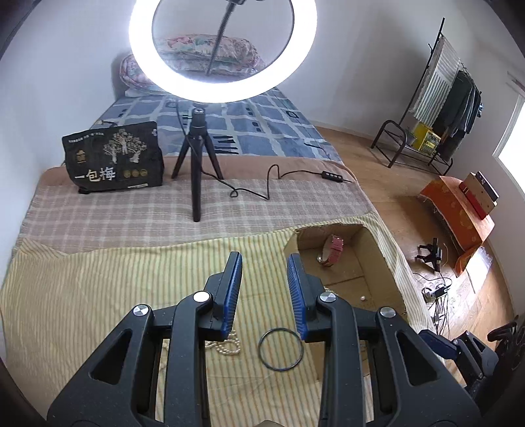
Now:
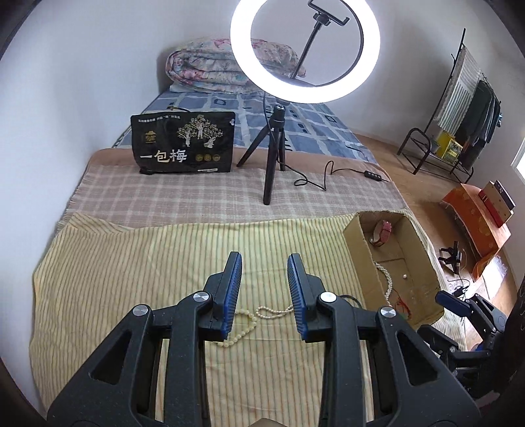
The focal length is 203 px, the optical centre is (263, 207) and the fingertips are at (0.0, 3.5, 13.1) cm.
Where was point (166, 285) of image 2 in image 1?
[93, 313]
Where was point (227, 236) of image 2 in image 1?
[148, 261]
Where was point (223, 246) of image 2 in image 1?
[143, 273]
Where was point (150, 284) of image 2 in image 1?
[80, 311]
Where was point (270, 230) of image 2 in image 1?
[193, 253]
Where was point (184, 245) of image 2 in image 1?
[108, 272]
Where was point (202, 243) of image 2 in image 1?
[124, 269]
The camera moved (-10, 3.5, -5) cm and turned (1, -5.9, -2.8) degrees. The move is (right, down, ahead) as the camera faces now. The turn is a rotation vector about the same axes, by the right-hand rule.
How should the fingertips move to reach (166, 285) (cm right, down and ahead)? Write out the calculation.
In image 1: (93, 313)
Lens distortion: too large to triangulate
Estimated depth ~ 27.0 cm
Right of the camera ~ -14.9 cm
Down from the camera ~ 11.9 cm
From the fingertips = (right, down, depth) - fingertips = (-14.9, 11.9, 27.0) - (0.0, 3.5, 13.1) = (-14.9, 8.4, 13.9) cm
Between the fingers? no
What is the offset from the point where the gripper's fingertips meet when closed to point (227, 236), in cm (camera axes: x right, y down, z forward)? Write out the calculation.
In image 1: (148, 261)
Lens distortion: too large to triangulate
Estimated depth ~ 35.4 cm
Right of the camera = (x - centre x) * depth / focal length = (227 - 263) * 35.4 / 203 = -6.3 cm
Down from the camera = (y - centre y) * depth / focal length = (236 - 207) * 35.4 / 203 = 5.1 cm
From the fingertips = (right, down, depth) - fingertips = (-6.3, 5.1, 35.4) - (0.0, 3.5, 13.1) = (-6.3, 1.6, 22.3) cm
Between the fingers? no
